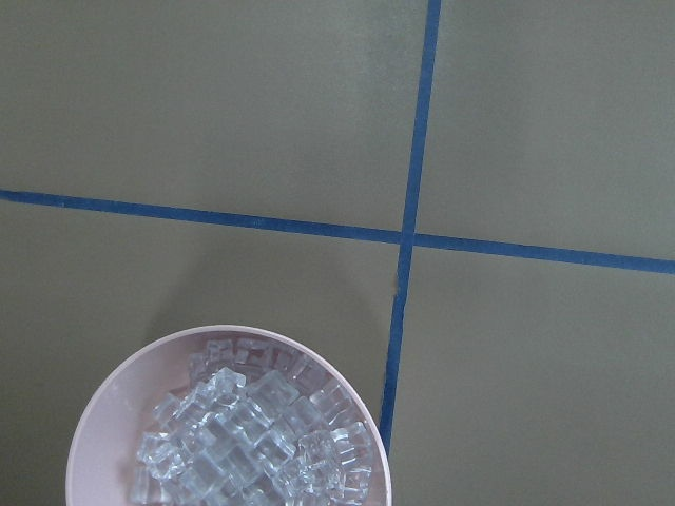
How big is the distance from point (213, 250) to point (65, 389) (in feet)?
0.559

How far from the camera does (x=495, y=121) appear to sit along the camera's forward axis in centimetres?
38.6

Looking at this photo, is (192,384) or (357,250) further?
(357,250)

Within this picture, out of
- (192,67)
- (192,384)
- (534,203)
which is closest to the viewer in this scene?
(192,384)

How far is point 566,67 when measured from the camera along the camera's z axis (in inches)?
15.08

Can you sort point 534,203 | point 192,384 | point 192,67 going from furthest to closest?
point 192,67 → point 534,203 → point 192,384

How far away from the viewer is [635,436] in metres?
0.369

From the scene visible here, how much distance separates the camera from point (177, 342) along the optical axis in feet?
1.023

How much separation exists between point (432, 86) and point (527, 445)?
11.44 inches

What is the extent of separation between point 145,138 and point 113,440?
23.6 centimetres

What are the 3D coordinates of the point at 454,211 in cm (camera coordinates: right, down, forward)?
(9.1, -3.2, 38.6)

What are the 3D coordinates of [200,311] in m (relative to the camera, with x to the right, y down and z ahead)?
(-0.113, 0.049, 0.399)

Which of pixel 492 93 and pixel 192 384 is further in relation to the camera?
pixel 492 93

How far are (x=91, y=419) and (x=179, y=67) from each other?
0.917 ft

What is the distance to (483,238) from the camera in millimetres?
383

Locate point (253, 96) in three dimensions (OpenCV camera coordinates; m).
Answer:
(-0.070, -0.128, 0.402)

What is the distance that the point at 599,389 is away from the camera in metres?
0.373

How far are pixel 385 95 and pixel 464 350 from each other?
0.698 ft

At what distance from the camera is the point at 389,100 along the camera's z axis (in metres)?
0.393

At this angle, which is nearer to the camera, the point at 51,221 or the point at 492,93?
the point at 492,93

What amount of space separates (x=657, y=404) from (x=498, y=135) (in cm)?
23.9

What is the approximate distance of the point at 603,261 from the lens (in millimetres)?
376

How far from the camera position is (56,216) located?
412 millimetres
